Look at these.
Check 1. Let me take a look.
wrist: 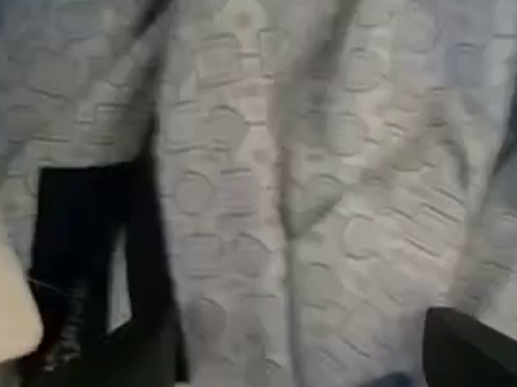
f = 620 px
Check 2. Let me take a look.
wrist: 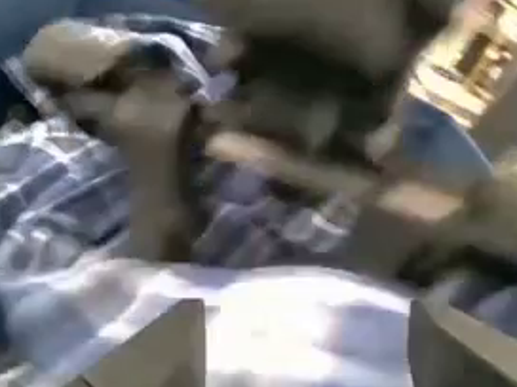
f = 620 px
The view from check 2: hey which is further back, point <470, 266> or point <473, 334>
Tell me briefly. It would be point <470, 266>.
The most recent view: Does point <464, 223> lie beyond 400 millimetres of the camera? No
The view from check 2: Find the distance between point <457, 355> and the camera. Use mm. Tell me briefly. Looks like 86 millimetres.
